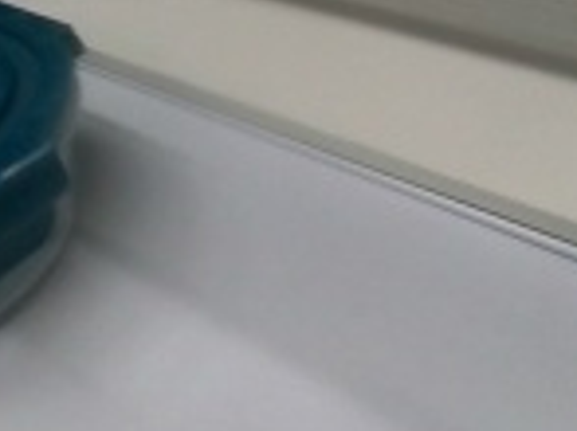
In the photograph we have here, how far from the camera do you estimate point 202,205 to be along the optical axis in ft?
1.064

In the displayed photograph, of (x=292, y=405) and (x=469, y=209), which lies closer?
(x=292, y=405)

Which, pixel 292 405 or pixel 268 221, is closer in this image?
pixel 292 405

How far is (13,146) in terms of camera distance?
250mm

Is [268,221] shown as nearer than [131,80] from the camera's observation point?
Yes

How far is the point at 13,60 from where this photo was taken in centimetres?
29.1

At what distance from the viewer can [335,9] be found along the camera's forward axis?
0.398 metres

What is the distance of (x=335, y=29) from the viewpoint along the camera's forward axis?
386mm

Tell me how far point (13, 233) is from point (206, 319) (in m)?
0.069

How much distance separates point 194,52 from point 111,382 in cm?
17.4

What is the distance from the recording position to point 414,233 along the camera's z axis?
0.303 meters

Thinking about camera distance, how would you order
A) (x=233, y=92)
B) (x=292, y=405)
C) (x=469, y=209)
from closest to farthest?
(x=292, y=405), (x=469, y=209), (x=233, y=92)

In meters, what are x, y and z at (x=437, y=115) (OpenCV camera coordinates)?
(0.056, -0.038, 0.330)

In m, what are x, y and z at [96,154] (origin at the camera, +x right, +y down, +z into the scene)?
(-0.082, -0.026, 0.355)

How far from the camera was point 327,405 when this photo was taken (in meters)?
0.252

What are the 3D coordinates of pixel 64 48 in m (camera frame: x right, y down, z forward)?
(-0.079, -0.059, 0.294)

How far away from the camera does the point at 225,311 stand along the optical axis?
0.926 feet

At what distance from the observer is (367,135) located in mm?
324

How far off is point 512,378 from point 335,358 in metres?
0.051

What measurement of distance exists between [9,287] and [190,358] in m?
0.061

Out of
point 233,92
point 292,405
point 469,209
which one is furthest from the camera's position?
point 233,92

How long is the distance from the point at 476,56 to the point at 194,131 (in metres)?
0.121

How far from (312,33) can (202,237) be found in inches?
4.85
